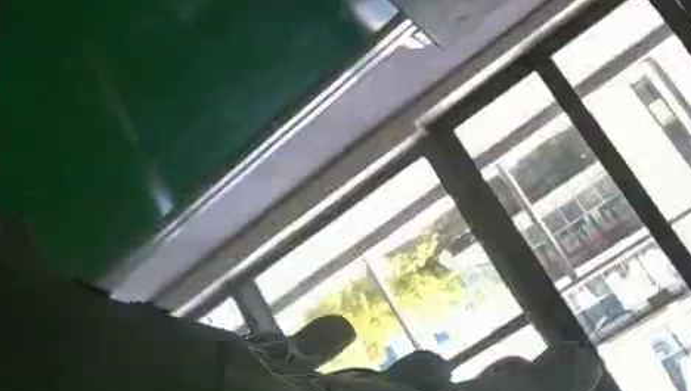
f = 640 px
camera-to-spot at pixel column 513, row 201 distance ... 2.52 meters
the spot at pixel column 508, row 244 distance from lens ... 2.49 meters
depth reading for the spot at pixel column 510, row 30 ... 2.37 meters
distance camera to the spot at pixel column 383, row 320 ... 2.78 meters
estimated depth of the spot at pixel column 260, row 320 ... 3.02 meters
depth reading for the spot at pixel column 474, row 118 ... 2.61 meters
d(the spot at pixel column 260, row 320, the spot at pixel column 508, row 244) ... 1.23 meters
